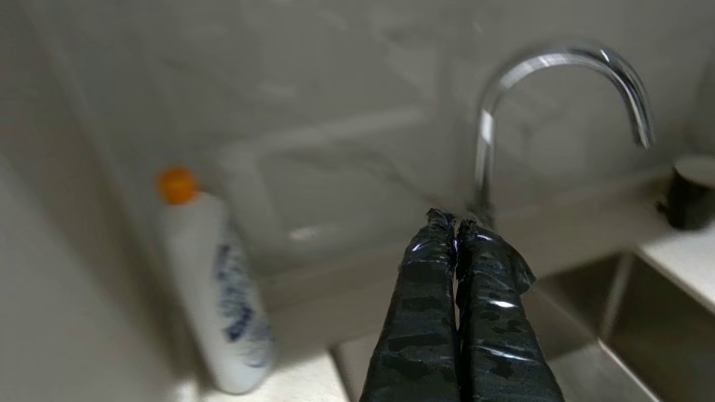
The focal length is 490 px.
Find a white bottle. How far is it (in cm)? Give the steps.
Position in the image: (218, 291)
Endpoints: (177, 291), (247, 266)
Apparent span = √((247 - 177)² + (291 - 266)²) = 74 px
Real span ≈ 7.1 cm
Distance = focal length · real span / apparent span = 490 · 7.1 / 74 = 47.0 cm
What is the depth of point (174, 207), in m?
0.450
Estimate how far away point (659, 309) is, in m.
0.728
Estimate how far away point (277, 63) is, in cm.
51.5
